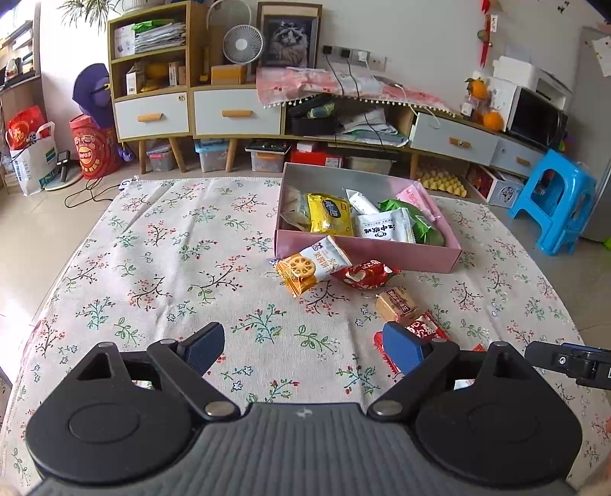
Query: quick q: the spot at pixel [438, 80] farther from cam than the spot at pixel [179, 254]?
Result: Yes.
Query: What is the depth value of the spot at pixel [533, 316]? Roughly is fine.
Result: Approximately 31cm.
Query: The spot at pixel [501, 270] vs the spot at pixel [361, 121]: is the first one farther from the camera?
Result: No.
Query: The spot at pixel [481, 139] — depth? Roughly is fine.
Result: Approximately 103cm.
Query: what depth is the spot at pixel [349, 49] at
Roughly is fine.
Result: Approximately 103cm.
